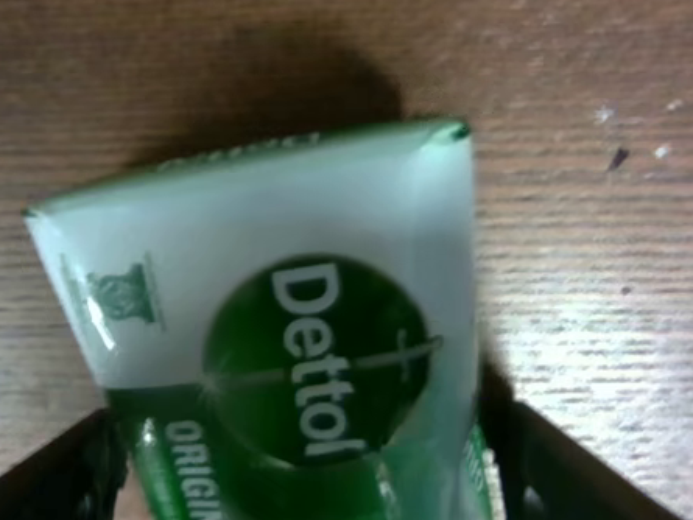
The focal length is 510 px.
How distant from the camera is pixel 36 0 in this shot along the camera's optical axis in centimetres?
7.2

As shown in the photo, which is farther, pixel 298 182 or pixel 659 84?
pixel 659 84

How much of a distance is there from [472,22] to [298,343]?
55 mm

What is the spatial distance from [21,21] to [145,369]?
5.8cm

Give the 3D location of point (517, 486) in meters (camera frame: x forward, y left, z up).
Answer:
(0.087, -0.028, -0.037)

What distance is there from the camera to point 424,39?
78 millimetres

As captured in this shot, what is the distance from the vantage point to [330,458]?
7.6 cm

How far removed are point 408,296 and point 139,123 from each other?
0.051 meters

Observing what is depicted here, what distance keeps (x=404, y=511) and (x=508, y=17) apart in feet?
0.255

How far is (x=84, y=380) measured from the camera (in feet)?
0.305

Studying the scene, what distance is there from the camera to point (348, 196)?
6.4 centimetres

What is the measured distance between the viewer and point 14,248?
84 mm

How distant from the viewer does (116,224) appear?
6.3 centimetres

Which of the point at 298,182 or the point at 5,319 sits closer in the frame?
the point at 298,182

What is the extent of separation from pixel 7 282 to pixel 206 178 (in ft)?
0.171

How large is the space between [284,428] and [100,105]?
5.9 cm

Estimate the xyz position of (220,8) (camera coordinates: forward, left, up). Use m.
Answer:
(0.075, 0.019, 0.038)

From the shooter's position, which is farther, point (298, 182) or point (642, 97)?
point (642, 97)

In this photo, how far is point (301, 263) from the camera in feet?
0.217

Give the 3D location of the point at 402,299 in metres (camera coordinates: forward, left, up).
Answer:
(0.069, -0.007, -0.005)

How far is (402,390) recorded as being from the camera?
0.242 ft
